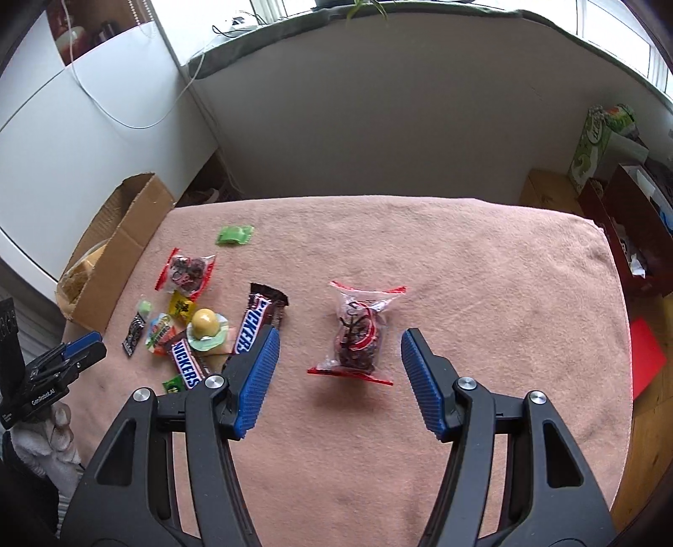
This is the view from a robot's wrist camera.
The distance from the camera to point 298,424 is 15.9 cm.
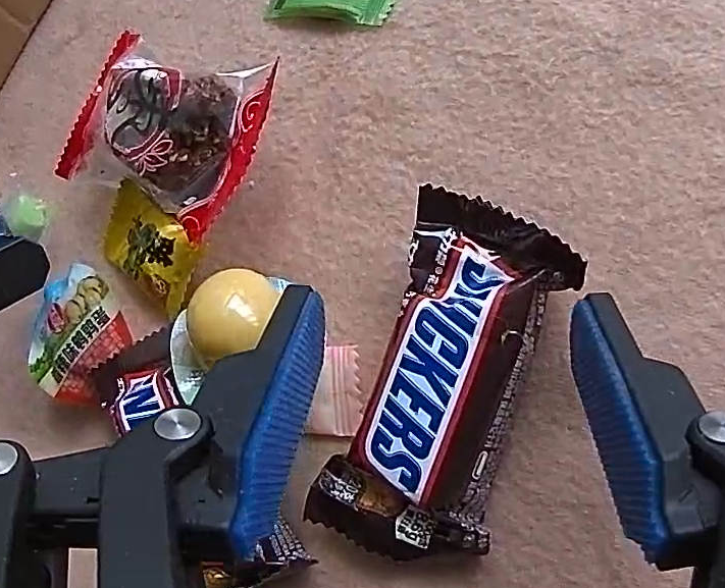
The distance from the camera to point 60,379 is 17.7 cm.
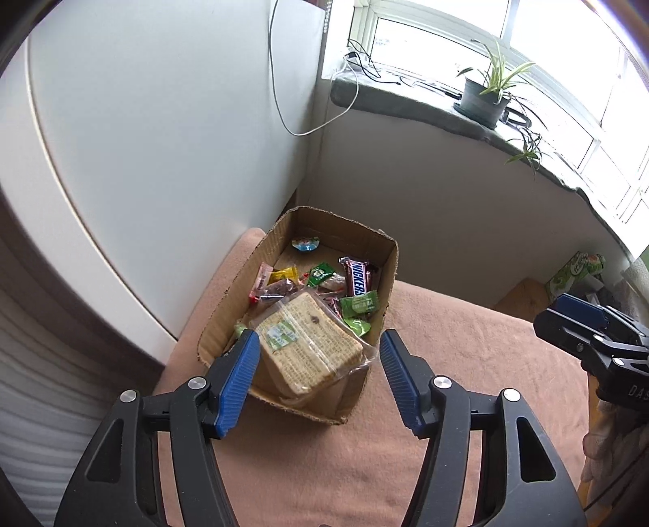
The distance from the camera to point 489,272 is 83.6 cm.
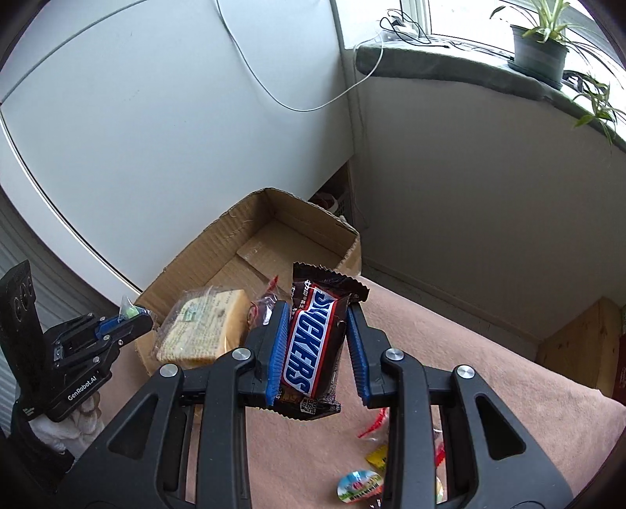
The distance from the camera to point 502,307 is 68.2 cm.
